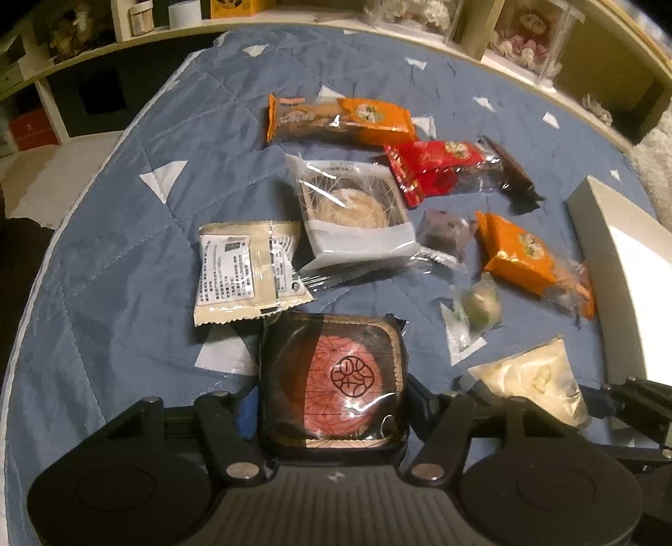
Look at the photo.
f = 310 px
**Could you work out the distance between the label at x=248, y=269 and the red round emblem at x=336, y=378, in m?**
0.073 m

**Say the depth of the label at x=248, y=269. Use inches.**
6.2 in

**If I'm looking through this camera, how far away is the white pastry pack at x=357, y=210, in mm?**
185 mm

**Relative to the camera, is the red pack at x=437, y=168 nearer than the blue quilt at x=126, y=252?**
nope

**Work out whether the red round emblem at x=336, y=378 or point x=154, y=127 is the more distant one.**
point x=154, y=127

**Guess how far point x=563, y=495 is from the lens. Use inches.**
1.6 in

